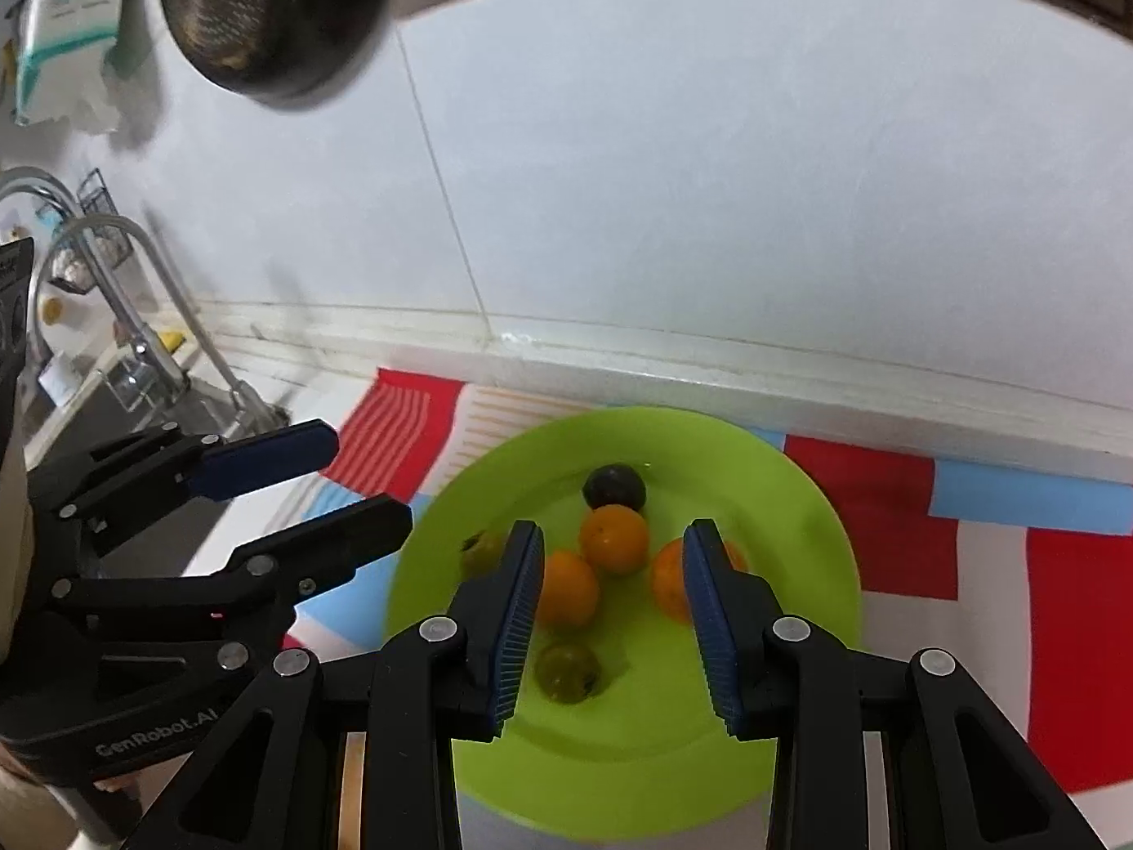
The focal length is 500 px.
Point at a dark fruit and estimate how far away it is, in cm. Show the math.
Location: (612, 484)
Edge pixels: (583, 485), (645, 488)
Size in the image = sqrt((645 - 583)^2 + (488 - 485)^2) = 62 px
Physical size ≈ 3.0 cm
Distance = focal length * physical size / size in the image = 500 * 3.0 / 62 = 24.2 cm
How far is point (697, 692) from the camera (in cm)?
18.5
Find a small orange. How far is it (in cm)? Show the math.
Location: (612, 535)
Edge pixels: (578, 539), (649, 539)
Size in the image = 649 - 578 = 71 px
Physical size ≈ 3.1 cm
Distance = focal length * physical size / size in the image = 500 * 3.1 / 71 = 21.8 cm
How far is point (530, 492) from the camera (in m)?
0.266
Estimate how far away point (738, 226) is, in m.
0.211
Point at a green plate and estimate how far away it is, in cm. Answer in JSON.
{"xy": [635, 760], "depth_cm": 16.4}
